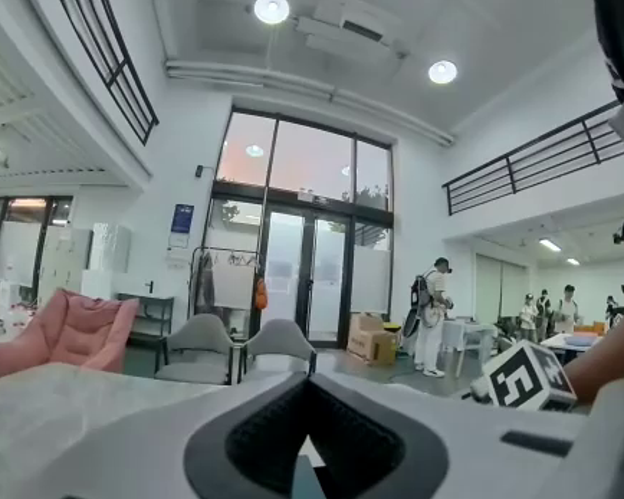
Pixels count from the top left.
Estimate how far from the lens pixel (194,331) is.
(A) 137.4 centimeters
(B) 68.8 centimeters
A
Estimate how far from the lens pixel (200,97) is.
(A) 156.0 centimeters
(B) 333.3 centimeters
B
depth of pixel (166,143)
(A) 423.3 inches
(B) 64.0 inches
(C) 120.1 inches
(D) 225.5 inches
C
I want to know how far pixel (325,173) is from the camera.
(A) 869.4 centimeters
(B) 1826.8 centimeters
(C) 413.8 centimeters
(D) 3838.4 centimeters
C
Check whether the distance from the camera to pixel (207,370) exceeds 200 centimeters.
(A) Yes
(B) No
B
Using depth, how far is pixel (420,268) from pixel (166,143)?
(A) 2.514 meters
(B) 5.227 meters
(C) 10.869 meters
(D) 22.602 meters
B
